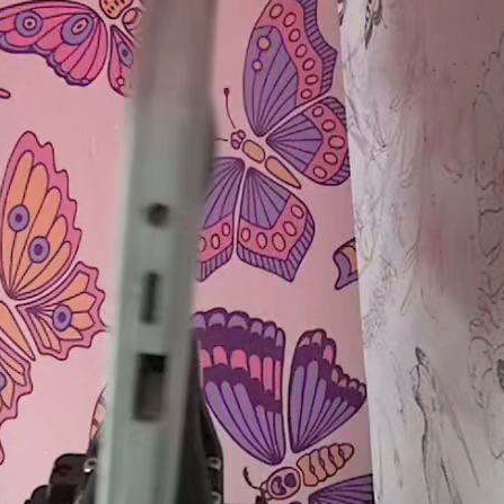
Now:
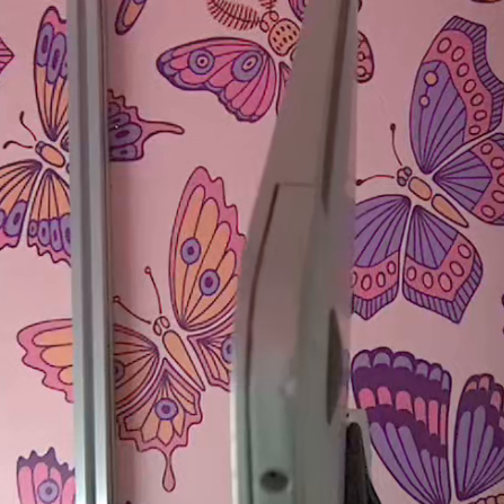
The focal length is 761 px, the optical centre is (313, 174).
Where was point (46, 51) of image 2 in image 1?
out of view
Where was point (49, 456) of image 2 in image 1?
out of view
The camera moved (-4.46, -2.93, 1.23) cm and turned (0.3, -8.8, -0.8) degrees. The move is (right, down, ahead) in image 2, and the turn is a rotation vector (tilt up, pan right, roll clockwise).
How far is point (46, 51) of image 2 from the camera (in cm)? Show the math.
Match in image 1: out of view, so can't triangulate
Depth by eye ≈ 73.9 cm
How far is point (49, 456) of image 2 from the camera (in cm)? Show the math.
Match in image 1: out of view, so can't triangulate
Depth by eye ≈ 71.2 cm
